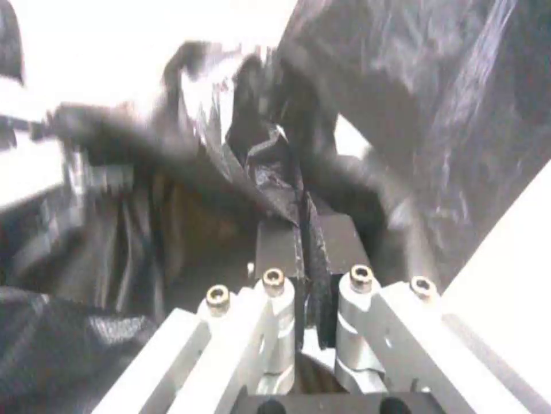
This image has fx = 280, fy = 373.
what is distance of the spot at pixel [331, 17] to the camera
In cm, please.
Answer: around 31.3 cm
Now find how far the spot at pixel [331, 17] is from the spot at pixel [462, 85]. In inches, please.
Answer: around 5.8 in
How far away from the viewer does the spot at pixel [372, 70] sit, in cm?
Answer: around 30.3 cm
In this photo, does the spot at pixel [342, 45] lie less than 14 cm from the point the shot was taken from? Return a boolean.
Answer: false
